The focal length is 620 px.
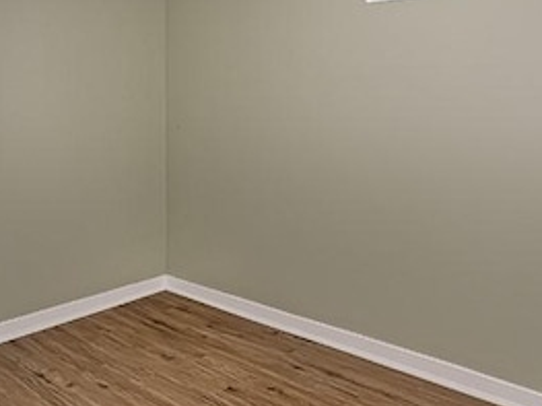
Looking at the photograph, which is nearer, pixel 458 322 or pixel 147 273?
pixel 458 322

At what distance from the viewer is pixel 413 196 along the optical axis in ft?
9.95

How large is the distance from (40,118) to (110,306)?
1.26m

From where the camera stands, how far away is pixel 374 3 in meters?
3.02

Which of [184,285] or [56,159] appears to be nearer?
[56,159]

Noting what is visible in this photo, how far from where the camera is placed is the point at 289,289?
3.59 meters

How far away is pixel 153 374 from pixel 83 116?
153 centimetres

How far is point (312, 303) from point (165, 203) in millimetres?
1262

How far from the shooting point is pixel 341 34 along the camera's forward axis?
10.4 ft

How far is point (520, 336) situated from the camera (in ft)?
9.22

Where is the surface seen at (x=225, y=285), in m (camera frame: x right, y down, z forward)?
(-0.30, 0.49, 3.89)

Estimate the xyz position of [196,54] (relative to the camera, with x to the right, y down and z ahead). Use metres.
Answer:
(-0.48, -0.95, 3.83)

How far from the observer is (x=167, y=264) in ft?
13.8

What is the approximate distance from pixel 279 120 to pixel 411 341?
1318mm

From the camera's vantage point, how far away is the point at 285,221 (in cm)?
355

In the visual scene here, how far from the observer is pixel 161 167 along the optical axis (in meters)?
4.11

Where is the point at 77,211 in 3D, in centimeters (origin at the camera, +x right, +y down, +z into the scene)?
(-116, 4, 359)

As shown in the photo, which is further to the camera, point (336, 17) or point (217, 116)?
point (217, 116)

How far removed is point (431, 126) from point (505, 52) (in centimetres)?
45

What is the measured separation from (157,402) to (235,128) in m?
1.63

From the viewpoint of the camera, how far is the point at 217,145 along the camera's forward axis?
3802 millimetres
